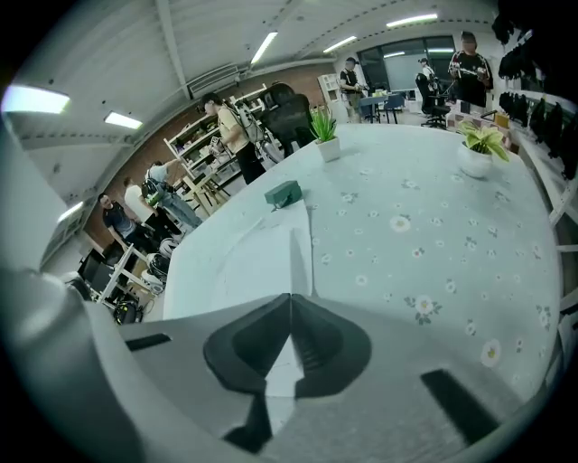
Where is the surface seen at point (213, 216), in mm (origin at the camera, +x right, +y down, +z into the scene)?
(-221, -35, 354)

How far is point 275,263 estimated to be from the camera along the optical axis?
0.15 m

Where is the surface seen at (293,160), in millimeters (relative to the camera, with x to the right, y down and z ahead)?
(5, -209, 391)

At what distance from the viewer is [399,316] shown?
0.258ft

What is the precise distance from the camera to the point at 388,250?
11.7cm

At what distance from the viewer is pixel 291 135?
1.16m

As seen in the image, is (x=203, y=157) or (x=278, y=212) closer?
(x=278, y=212)

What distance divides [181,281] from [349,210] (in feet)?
1.05

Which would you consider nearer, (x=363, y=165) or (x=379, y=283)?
(x=379, y=283)

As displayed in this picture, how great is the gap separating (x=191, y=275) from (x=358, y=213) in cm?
29.7

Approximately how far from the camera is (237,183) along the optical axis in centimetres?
326.0

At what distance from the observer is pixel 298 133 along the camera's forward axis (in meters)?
1.12

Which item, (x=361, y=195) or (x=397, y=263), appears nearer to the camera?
(x=397, y=263)

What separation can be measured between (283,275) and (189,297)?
6.85 inches

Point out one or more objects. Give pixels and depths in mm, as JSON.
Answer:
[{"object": "sheet", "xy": [244, 253], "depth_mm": 193}, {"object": "stapler", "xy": [282, 194], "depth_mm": 210}]

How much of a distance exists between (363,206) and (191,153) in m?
4.55

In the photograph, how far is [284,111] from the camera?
94.4 cm

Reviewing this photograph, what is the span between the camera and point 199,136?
2.80 metres
